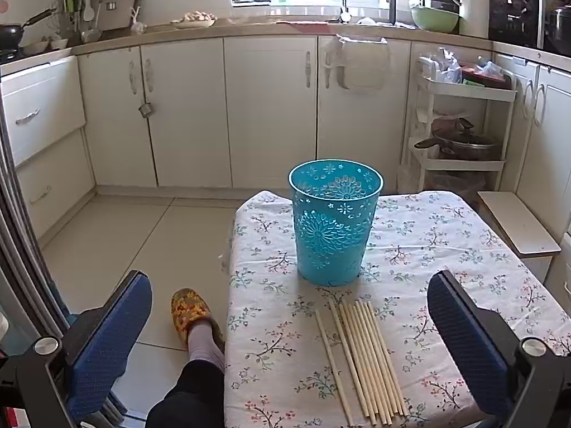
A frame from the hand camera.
The distance between the lens and the teal cut-out basket @ (331, 244) is 45cm.
The camera is separated from the slipper @ (188, 307) by 87cm.
By my estimate, the low step stool @ (505, 214) is 95cm from the camera.
The teal cut-out basket @ (331, 244) is roughly 11cm across.
Along its longest axis, the teal cut-out basket @ (331, 244) measures 19cm.
A string stretched from the teal cut-out basket @ (331, 244) to the low step stool @ (505, 214) would measure 82cm.
